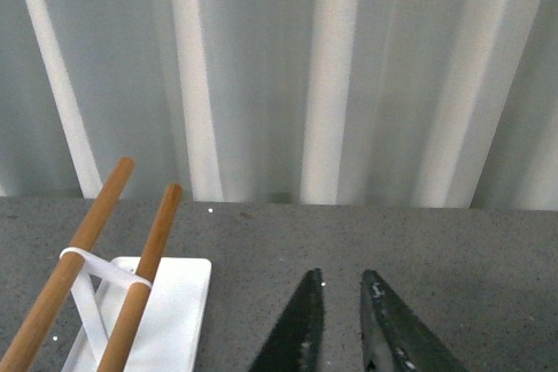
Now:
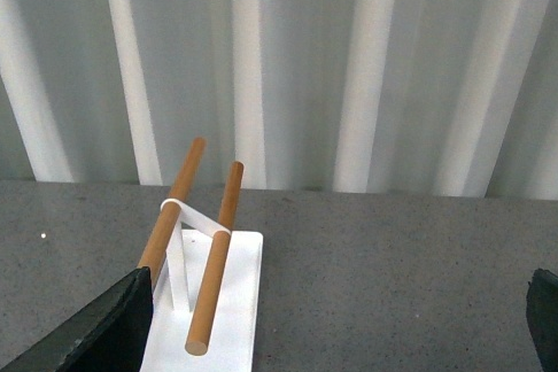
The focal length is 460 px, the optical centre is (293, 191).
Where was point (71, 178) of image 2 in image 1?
[3, 191]
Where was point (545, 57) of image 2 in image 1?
[540, 52]
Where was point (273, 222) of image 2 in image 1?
[227, 243]
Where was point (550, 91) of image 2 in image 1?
[544, 90]
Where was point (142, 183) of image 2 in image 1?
[85, 195]
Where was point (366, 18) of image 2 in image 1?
[328, 10]
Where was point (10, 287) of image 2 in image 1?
out of view
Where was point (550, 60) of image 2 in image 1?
[545, 55]
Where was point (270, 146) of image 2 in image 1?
[224, 156]
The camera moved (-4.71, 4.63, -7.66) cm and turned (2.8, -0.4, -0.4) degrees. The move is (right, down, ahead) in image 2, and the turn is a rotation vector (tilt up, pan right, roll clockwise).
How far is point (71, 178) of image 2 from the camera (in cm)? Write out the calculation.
In image 1: (3, 191)
Lens distortion: small
Without the rotation = (3, 191) rotated by (-2.8, 0.4, 0.4) degrees = (7, 211)
Parallax in x = 7 - 71 = -64 px
Pixels from centre = 7 - 293 = -286 px
Depth = (focal length * move right - pixels from centre * move ahead) / parallax = (460 * (-4.71) - (-286) * (-7.66)) / (-64) = (-2166.6 - 2190.76) / (-64) = -4357.36 / (-64) = 68.1 cm
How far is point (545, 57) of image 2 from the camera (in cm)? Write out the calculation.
In image 1: (540, 52)
Lens distortion: small
Without the rotation = (540, 52) rotated by (-2.8, 0.4, 0.4) degrees = (542, 77)
Parallax in y = 77 - 57 = 20 px
Pixels from centre = 77 - 191 = -114 px
Depth = (focal length * move down - pixels from centre * move ahead) / parallax = (460 * 4.63 - (-114) * (-7.66)) / 20 = (2129.8 - 873.24) / 20 = 1256.56 / 20 = 62.8 cm
